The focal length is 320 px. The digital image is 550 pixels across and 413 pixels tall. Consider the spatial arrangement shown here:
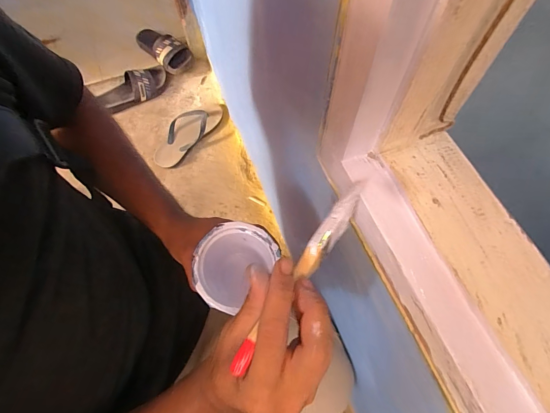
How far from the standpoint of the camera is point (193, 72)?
1.09 metres

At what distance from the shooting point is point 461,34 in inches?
7.74

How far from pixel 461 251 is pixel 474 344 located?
2.63 inches

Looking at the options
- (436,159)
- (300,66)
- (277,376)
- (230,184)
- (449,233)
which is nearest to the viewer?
(277,376)

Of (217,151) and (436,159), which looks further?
(217,151)

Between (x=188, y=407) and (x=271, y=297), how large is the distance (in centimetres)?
13.4

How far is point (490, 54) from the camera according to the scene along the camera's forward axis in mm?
228

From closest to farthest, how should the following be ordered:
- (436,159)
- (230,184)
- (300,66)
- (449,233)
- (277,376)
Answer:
(277,376) < (449,233) < (436,159) < (300,66) < (230,184)

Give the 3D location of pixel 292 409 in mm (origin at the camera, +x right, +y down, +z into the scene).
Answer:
(12, 134, 211)

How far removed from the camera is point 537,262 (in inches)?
9.57

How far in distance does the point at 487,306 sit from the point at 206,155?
83.5 cm

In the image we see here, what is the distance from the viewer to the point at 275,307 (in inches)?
8.44

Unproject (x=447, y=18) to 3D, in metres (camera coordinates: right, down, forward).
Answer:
(0.098, -0.107, 0.181)

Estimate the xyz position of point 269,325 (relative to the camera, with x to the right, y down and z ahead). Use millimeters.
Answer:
(-4, 79, 212)

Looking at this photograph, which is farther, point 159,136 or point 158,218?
point 159,136

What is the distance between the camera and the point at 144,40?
1088 millimetres

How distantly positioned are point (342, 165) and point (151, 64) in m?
1.03

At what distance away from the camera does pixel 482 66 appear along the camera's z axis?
236 mm

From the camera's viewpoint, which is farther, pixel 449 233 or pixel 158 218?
pixel 158 218

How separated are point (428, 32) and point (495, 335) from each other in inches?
8.08

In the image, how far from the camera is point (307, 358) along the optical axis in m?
0.21

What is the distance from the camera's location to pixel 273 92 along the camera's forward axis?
0.44 m

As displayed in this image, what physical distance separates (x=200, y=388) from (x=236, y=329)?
77 mm
